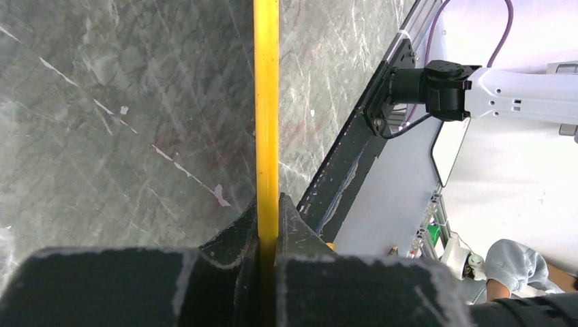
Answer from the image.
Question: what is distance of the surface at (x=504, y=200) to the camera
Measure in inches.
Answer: 55.9

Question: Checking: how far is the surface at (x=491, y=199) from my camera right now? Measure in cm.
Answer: 145.4

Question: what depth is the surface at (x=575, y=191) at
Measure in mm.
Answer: 1157

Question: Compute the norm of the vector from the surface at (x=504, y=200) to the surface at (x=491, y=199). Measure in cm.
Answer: 5.0

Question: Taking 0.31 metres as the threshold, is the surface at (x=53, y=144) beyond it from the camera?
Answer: No.

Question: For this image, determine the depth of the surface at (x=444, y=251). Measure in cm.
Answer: 103.2

